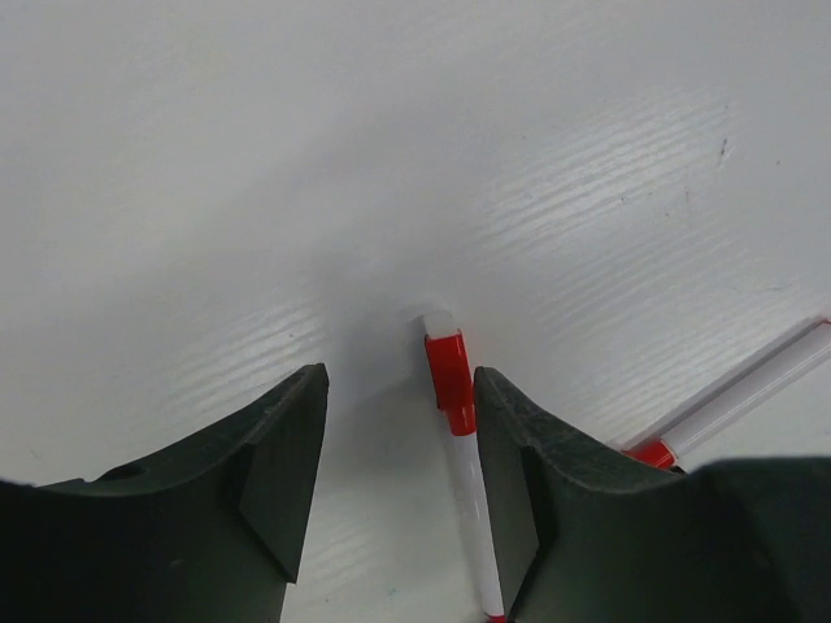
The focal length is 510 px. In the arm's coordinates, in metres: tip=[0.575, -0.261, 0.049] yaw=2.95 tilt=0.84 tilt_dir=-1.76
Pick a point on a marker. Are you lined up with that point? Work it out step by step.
Marker: pixel (446, 344)
Where the gripper would land, going straight down: (401, 363)
Error right in the image ≈ 0.015 m
Error up in the image ≈ 0.007 m
Image right, in the arm's axes = (cos(yaw), sin(yaw)) = (cos(2.95), sin(2.95)) = (-0.982, 0.190)
Image up, in the arm's axes = (-sin(yaw), cos(yaw)) = (-0.190, -0.982)
Move = error right · image right + error up · image up = 0.015 · (-0.982, 0.190) + 0.007 · (-0.190, -0.982) = (-0.016, -0.004) m
New position = tip + move = (0.575, -0.261) + (-0.016, -0.004) = (0.559, -0.265) m
Length of the move = √((-0.016)² + (-0.004)²) = 0.016 m
Lined up (within 0.02 m)? 0.016 < 0.02, so yes
